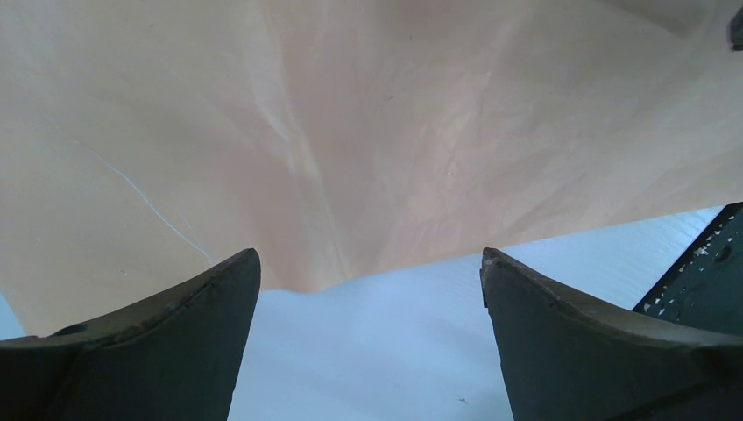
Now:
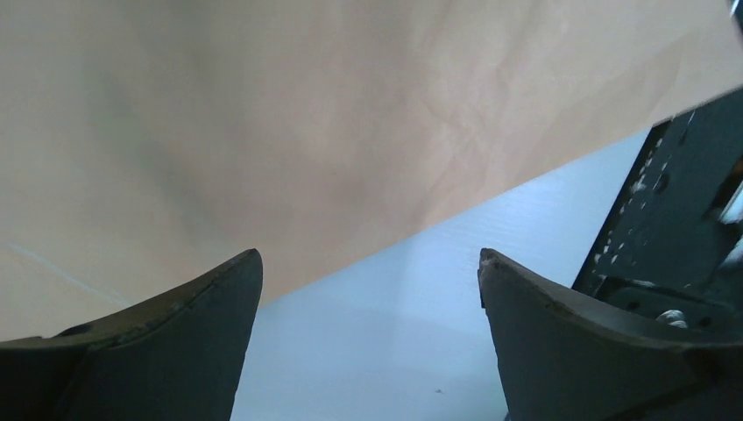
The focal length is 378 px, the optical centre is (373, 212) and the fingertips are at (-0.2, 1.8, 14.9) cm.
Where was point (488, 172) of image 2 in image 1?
[588, 207]
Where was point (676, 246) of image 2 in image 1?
[720, 313]
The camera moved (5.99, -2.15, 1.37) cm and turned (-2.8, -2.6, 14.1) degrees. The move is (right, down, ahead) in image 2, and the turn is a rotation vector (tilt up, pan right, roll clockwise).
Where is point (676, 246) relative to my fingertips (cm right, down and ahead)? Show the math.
Same point in image 1: (720, 313)
Lens distortion: small
Corrected for the turn = (720, 313) rotated by (2.8, 2.6, -14.1) degrees = (763, 205)
Shift in x = 763 - 676 = 87 px
Pixels from centre = 763 - 373 = 390 px
Depth = (focal length × move right - pixels from centre × move ahead) / shift = (378 × 5.99 - 390 × 1.37) / 87 = (2264.22 - 534.3) / 87 = 1729.92 / 87 = 19.9 cm
Right of the camera ≈ 16.2 cm
Down from the camera ≈ 1.8 cm
Offset = (right, down, depth) - fingertips = (16.2, 1.8, 19.9) - (-0.2, 1.8, 14.9) = (16.4, 0.0, 5.0) cm
Would the fingertips close on that exact spot? no
